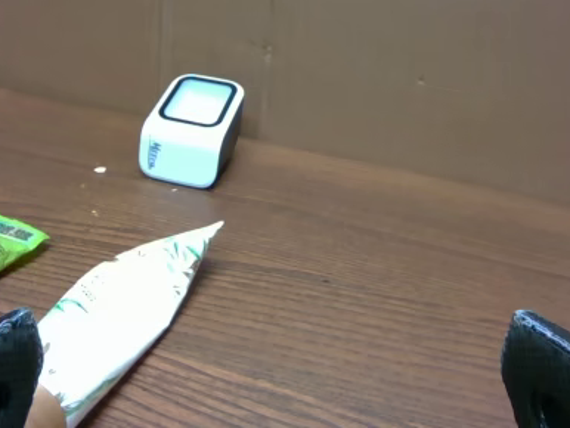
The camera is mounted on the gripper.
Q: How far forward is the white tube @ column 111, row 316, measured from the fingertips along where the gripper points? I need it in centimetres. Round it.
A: 16
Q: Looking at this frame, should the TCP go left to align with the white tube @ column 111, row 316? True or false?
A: True
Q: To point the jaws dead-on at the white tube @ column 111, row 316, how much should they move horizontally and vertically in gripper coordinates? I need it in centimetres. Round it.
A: 10 to the left; 14 down
